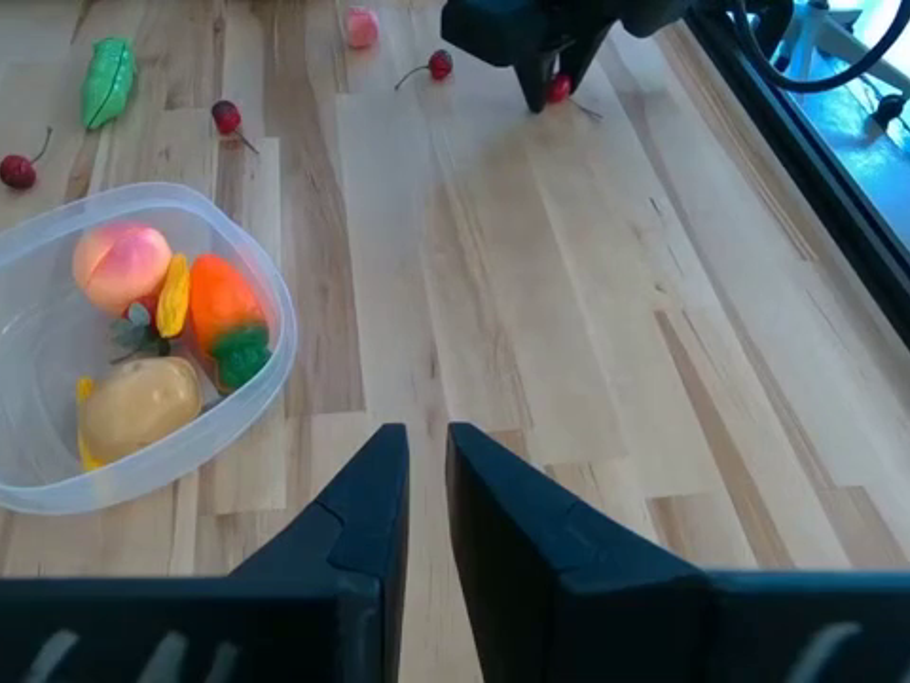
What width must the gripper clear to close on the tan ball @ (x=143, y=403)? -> That'd be about 4.0 centimetres.
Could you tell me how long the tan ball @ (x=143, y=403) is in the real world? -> 5.8 centimetres or so.
